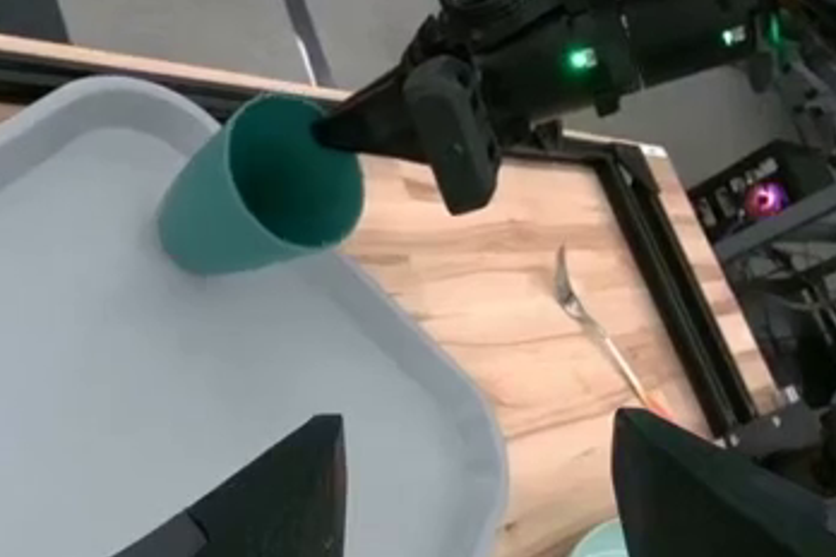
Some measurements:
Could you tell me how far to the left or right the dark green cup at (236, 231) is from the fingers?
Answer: 3.7in left
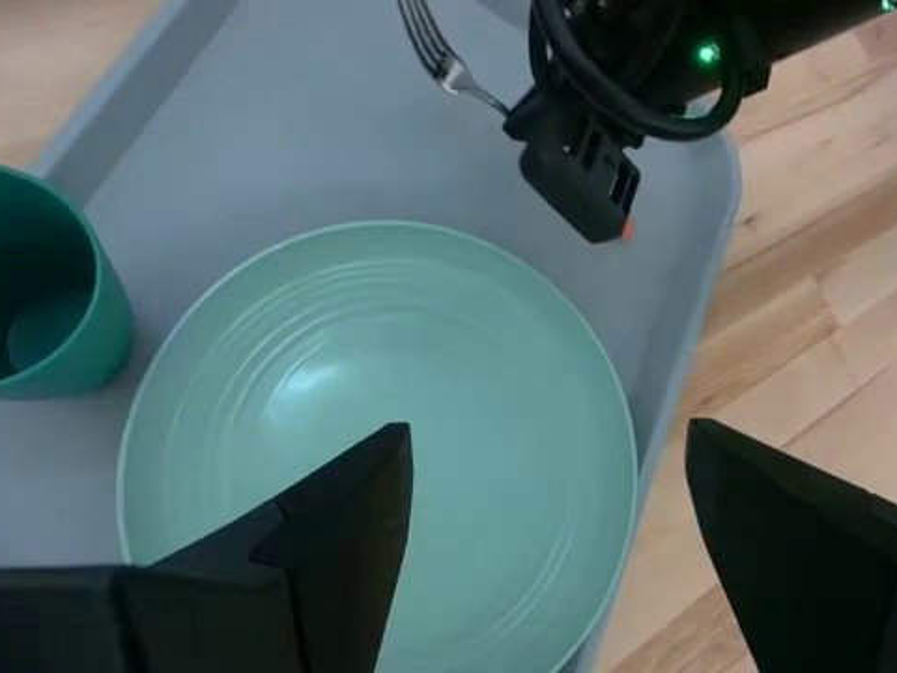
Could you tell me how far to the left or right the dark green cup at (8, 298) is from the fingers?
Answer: 9.1in left
